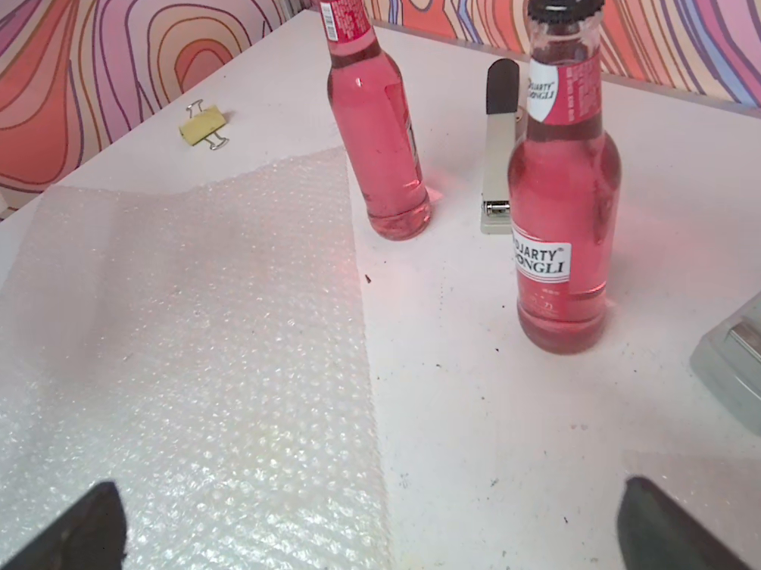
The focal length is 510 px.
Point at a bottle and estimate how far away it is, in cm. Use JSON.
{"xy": [563, 172], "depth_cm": 23.6}
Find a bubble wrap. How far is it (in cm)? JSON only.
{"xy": [175, 368], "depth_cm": 39.2}
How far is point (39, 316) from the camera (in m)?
0.47
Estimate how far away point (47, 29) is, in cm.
62.9
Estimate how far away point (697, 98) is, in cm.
46.8
